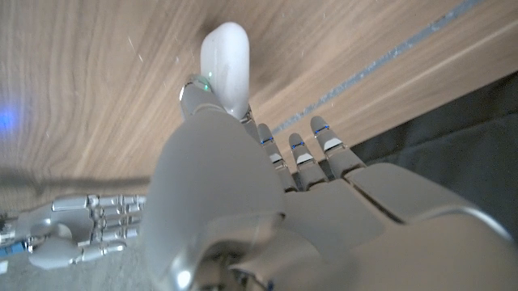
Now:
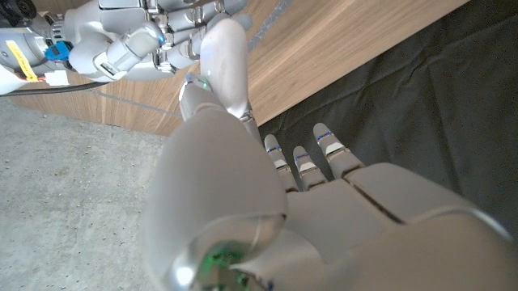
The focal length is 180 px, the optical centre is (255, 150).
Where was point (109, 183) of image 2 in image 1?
out of view
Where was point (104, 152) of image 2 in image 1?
hidden
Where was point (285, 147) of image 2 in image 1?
hidden
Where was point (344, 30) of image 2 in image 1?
[289, 157]
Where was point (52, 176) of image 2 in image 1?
out of view
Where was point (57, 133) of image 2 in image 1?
out of view
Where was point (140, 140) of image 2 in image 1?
hidden
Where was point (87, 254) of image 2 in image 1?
out of view
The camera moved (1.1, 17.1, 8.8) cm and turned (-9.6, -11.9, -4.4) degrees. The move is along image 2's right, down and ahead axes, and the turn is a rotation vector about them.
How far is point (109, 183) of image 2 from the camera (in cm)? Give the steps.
In image 1: out of view, so can't triangulate
Estimated depth ≈ 73.3 cm
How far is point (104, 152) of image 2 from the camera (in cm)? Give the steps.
In image 1: hidden, so can't triangulate
Estimated depth ≈ 76.2 cm
